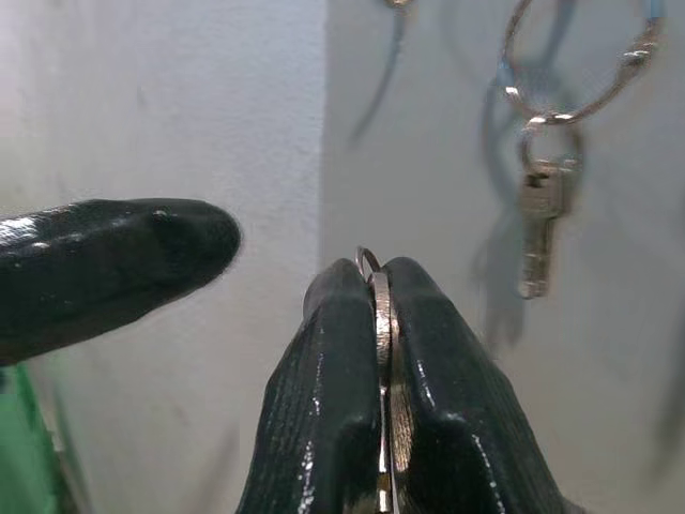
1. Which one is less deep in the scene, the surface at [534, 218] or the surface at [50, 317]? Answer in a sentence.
Out of the surface at [534, 218] and the surface at [50, 317], closest to the camera is the surface at [50, 317].
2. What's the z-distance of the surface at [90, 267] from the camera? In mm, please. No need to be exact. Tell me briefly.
The surface at [90, 267] sits 93 mm from the camera.
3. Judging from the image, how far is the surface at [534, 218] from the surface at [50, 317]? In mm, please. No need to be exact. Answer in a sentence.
The distance separating the surface at [534, 218] and the surface at [50, 317] is roughly 126 mm.
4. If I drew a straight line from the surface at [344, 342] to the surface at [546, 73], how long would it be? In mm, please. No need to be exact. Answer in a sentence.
From the surface at [344, 342] to the surface at [546, 73] it is 101 mm.
